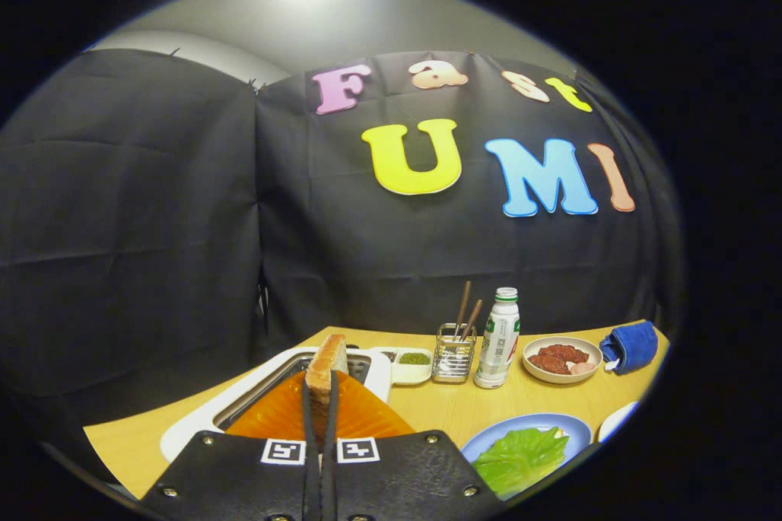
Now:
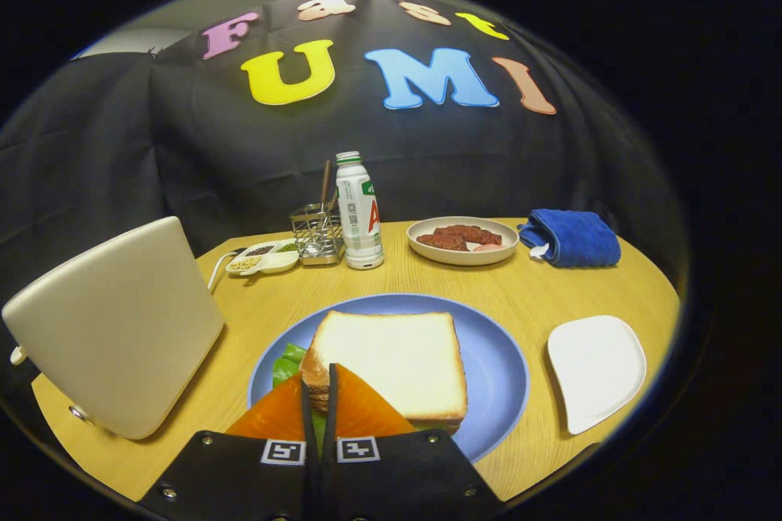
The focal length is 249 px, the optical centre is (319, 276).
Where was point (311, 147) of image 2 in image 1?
[432, 251]
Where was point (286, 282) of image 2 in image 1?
[421, 396]
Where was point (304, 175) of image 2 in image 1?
[422, 280]
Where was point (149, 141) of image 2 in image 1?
[253, 197]
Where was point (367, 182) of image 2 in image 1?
[517, 317]
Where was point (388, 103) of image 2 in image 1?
[507, 209]
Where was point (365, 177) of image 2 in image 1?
[517, 316]
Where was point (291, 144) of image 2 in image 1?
[413, 241]
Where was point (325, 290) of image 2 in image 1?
[463, 409]
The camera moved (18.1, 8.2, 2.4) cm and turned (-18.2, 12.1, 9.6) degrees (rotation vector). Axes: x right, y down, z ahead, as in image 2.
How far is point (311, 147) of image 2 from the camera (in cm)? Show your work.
Same point in image 1: (432, 251)
Lens distortion: too large to triangulate
Depth ≈ 65.4 cm
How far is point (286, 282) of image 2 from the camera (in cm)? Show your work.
Same point in image 1: (421, 396)
Lens distortion: too large to triangulate
Depth ≈ 41.9 cm
